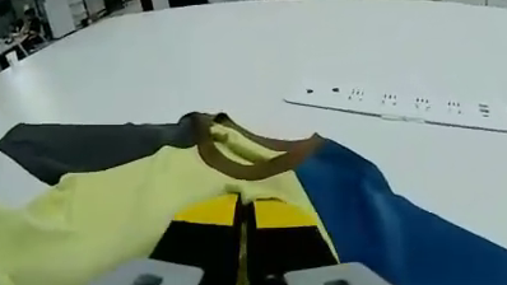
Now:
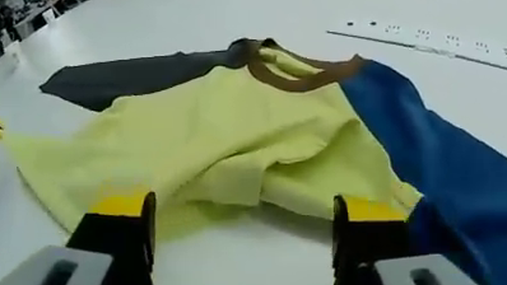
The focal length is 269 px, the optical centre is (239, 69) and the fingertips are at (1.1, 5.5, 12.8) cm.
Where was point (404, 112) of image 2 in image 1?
[366, 202]
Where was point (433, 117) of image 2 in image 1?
[400, 204]
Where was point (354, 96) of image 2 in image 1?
[311, 184]
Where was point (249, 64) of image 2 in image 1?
[198, 144]
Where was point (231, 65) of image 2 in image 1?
[179, 144]
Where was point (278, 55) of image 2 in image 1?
[230, 134]
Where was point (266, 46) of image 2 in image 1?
[218, 122]
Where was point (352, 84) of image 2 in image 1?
[308, 170]
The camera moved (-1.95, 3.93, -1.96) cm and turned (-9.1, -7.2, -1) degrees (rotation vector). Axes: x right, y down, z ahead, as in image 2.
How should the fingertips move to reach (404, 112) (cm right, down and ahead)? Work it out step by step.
Match in image 1: (366, 202)
Lens distortion: too large to triangulate
Estimated depth ~ 18.5 cm
Right of the camera ~ 13.2 cm
Down from the camera ~ 3.4 cm
From the fingertips = (right, down, depth) - fingertips = (13.2, 3.4, 18.5) - (1.1, 5.5, 12.8) = (12.1, -2.1, 5.7) cm
Between the fingers? no
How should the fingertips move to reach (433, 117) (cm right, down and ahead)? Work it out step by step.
Match in image 1: (400, 204)
Lens distortion: too large to triangulate
Estimated depth ~ 17.4 cm
Right of the camera ~ 15.7 cm
Down from the camera ~ 3.9 cm
From the fingertips = (right, down, depth) - fingertips = (15.7, 3.9, 17.4) - (1.1, 5.5, 12.8) = (14.6, -1.6, 4.6) cm
Between the fingers? no
